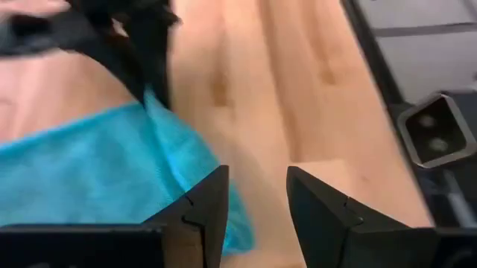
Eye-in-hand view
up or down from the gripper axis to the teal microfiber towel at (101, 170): down
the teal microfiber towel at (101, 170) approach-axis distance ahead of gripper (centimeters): 6.6
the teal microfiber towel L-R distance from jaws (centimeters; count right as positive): -11.6
